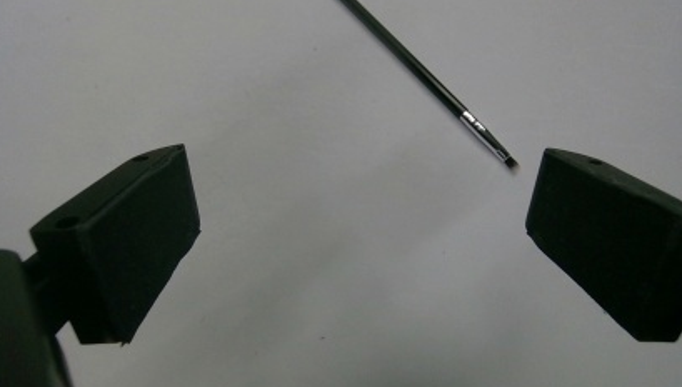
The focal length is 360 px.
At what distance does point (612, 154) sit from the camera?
0.582 feet

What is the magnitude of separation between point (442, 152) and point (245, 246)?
0.10m

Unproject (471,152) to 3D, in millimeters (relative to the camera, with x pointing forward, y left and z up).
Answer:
(176, -63, 20)

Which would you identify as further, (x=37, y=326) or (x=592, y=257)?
(x=592, y=257)

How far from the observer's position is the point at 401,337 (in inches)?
5.85

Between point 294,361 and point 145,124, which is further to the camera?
point 145,124

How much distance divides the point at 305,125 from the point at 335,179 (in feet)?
0.10

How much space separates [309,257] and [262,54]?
112 millimetres

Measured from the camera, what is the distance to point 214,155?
0.17 metres

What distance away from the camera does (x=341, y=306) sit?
15.2 centimetres

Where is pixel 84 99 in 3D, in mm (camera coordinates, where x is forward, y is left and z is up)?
(183, 131, 48)

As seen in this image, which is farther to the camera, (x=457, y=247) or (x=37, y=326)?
(x=457, y=247)

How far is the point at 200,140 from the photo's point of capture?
177mm

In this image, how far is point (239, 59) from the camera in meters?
0.19

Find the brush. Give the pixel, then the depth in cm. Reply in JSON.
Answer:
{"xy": [422, 74], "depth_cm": 19.1}

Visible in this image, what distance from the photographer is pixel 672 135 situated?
181mm

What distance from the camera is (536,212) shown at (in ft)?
0.30

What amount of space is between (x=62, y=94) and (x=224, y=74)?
3.24 inches
